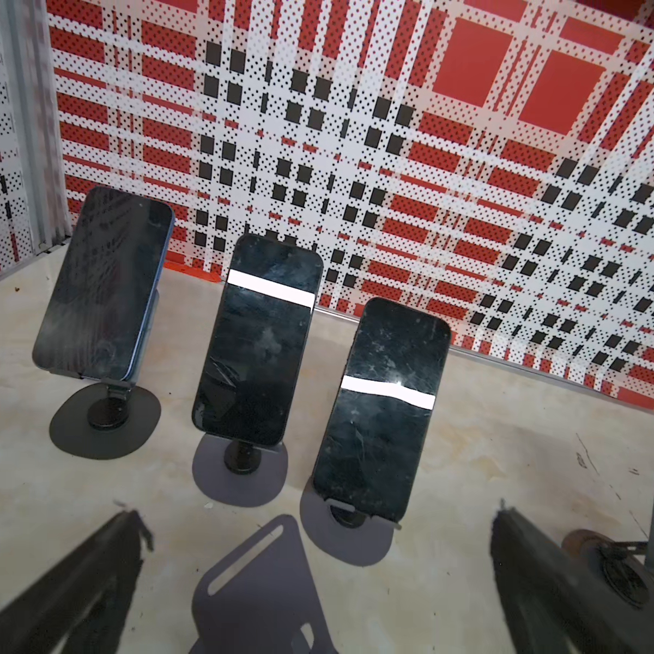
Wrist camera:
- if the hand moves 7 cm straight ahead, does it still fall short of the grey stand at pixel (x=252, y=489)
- Yes.
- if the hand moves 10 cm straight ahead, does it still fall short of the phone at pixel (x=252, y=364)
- Yes.
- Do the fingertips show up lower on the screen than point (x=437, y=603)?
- No.
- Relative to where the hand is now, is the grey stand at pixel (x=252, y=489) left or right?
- Left.
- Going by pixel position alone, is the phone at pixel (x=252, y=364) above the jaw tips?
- Yes.
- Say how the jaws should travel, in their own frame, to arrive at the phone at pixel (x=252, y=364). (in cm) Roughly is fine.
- Left by 5 cm / down by 7 cm / forward by 18 cm.
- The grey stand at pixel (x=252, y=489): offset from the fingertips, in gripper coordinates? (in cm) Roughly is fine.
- Left by 5 cm / down by 17 cm / forward by 16 cm.
